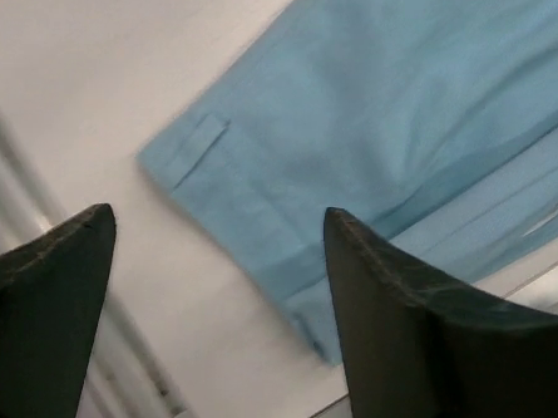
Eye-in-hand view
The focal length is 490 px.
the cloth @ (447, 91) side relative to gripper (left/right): Right
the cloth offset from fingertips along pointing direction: 11.0 cm
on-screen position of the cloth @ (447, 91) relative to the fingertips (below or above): Above
